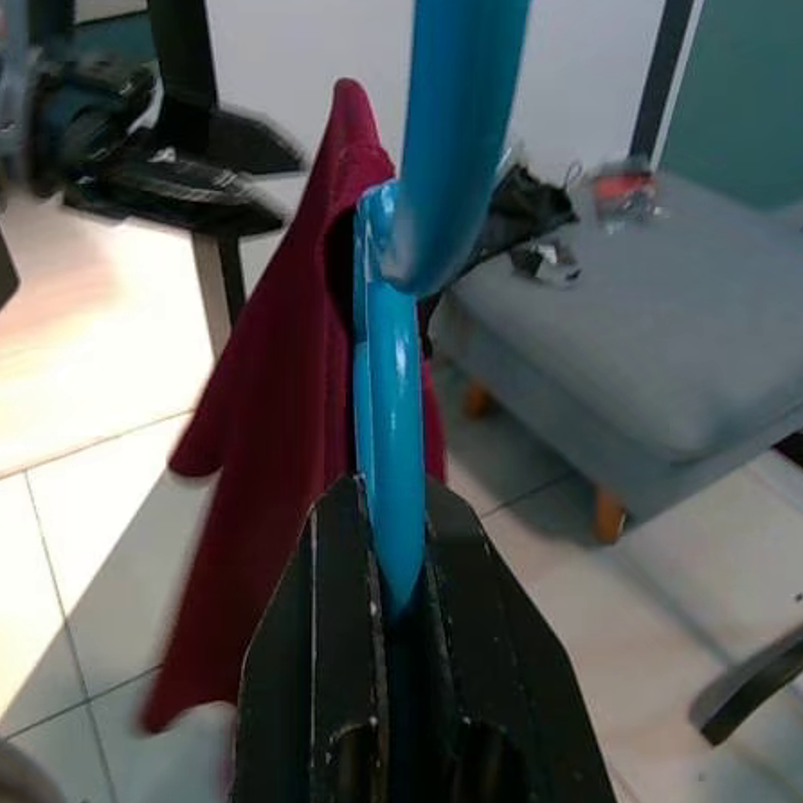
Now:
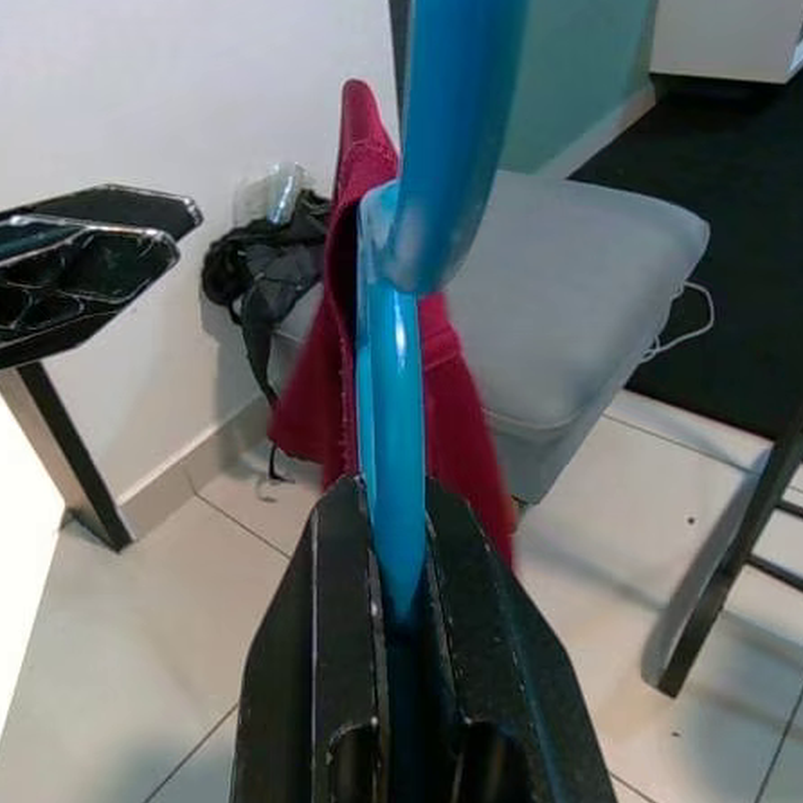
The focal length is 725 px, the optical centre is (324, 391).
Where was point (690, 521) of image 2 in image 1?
[798, 597]
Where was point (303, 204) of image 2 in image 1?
[513, 178]
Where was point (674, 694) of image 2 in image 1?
[715, 742]
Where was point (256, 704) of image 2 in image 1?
on the gripper
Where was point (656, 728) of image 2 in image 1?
[684, 765]
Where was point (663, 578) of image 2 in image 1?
[747, 639]
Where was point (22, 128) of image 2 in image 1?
[288, 44]
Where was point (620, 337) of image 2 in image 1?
[782, 389]
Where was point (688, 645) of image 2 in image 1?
[745, 700]
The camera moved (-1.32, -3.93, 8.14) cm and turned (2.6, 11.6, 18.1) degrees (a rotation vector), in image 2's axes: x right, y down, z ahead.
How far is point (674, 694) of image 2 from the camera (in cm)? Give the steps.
In image 1: (715, 742)
Lens distortion: small
With the camera's turn undone = (715, 742) rotated by (-2.6, -11.6, -18.1) degrees = (634, 640)
Parallax in y = 640 - 694 = -54 px
Pixels from centre = 640 - 391 = 249 px
Depth = (focal length × move down - pixels from centre × move ahead) / parallax = (725 × (-3.93) - 249 × 8.14) / (-54) = (-2849.25 - 2026.86) / (-54) = -4876.11 / (-54) = 90.3 cm
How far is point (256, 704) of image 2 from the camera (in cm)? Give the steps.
In image 1: it moves with the camera, so can't triangulate
Estimated depth ≈ 6.8 cm
